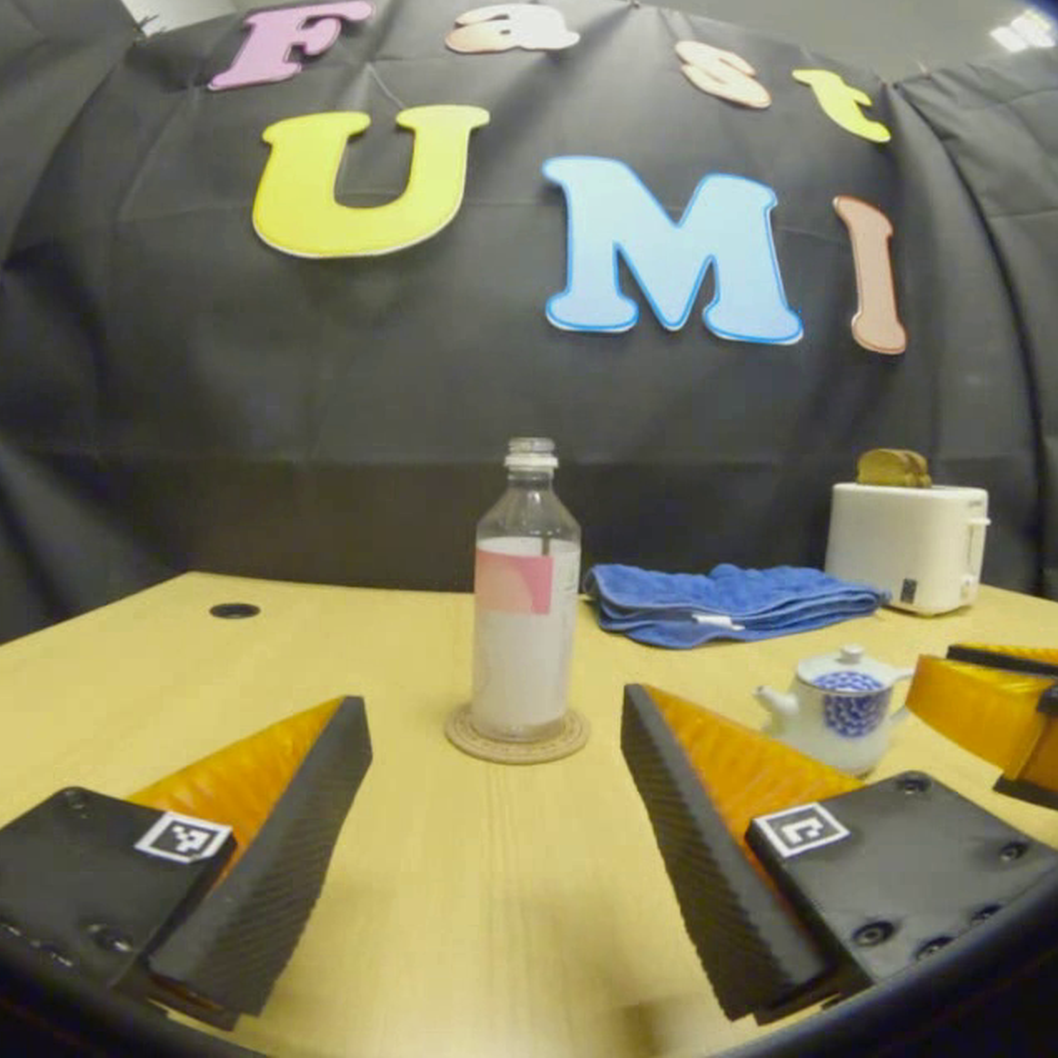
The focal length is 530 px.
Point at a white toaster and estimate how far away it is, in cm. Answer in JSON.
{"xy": [904, 531], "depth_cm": 50.0}
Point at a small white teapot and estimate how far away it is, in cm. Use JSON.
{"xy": [830, 719], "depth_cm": 20.0}
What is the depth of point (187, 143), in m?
0.638
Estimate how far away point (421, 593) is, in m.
0.656
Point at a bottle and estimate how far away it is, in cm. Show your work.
Position in the image: (526, 556)
Edges: (475, 588), (576, 591)
Span in the image = √((576 - 475)² + (591 - 588)²) = 101 px
Actual span ≈ 5.7 cm
Depth = focal length × actual span / span in the image = 530 × 5.7 / 101 = 29.9 cm
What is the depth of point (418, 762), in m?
0.270
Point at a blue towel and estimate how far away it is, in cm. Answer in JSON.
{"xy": [674, 611], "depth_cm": 49.9}
